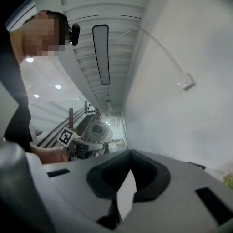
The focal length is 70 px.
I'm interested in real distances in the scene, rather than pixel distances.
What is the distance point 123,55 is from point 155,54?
3.168 ft

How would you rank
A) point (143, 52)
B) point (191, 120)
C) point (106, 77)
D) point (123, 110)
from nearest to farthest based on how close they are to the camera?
point (191, 120), point (143, 52), point (106, 77), point (123, 110)

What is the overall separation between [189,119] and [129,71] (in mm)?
1630

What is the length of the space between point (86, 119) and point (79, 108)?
816 millimetres

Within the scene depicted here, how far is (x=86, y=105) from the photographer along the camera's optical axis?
5585 mm

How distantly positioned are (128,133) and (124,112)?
93.7cm

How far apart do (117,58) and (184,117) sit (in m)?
1.630

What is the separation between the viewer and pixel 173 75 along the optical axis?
1.209 ft

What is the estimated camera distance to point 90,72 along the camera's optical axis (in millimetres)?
1569

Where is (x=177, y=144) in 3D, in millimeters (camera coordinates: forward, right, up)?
(423, 506, -253)

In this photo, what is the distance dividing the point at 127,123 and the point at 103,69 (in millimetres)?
2053

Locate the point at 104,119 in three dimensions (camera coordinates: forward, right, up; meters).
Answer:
(5.266, -0.917, -0.189)

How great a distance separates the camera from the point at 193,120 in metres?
0.269

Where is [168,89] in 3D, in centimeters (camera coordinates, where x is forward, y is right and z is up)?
(46.4, 43.6, 23.4)

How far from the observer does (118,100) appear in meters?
3.304

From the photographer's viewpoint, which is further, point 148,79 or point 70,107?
point 70,107

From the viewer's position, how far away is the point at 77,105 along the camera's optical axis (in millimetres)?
4426

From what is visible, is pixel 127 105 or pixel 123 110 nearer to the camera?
pixel 127 105

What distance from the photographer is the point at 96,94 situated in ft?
8.448

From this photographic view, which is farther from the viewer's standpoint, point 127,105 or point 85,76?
point 127,105

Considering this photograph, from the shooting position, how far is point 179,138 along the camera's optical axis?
1.307 ft

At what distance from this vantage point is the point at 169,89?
44.8 centimetres

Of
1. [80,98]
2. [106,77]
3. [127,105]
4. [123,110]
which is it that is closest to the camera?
[106,77]
